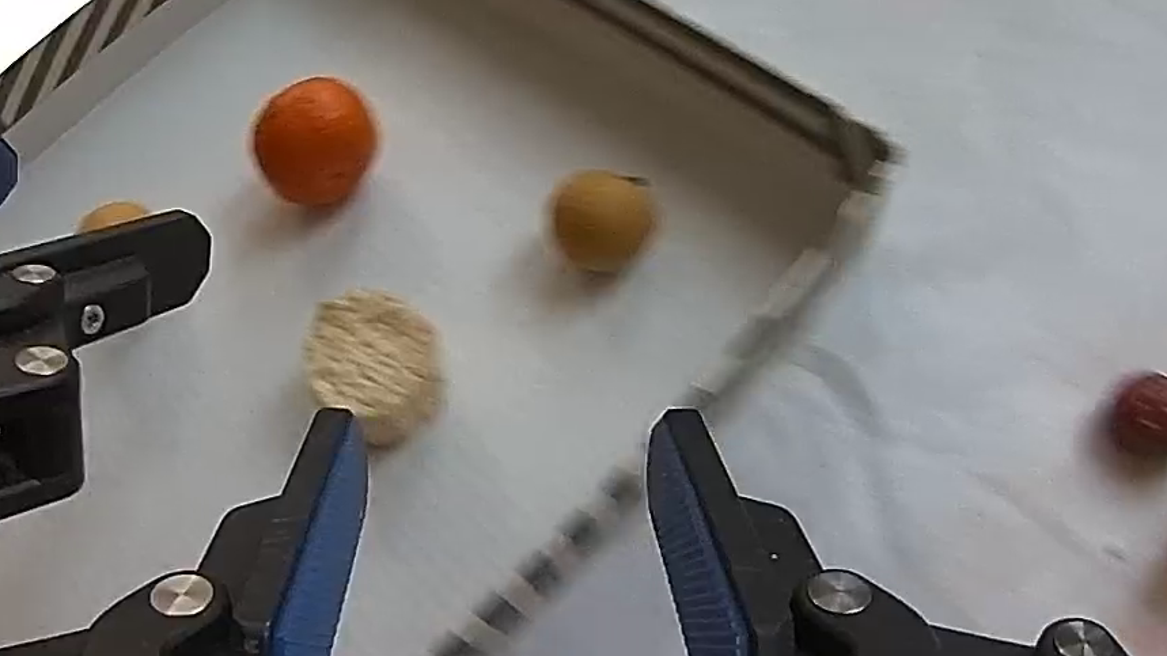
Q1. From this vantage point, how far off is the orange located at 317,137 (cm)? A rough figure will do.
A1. 20 cm

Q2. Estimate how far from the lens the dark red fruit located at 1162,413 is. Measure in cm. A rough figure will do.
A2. 14 cm

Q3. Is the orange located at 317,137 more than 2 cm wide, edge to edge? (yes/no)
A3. Yes

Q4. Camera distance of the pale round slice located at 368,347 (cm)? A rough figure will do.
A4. 18 cm

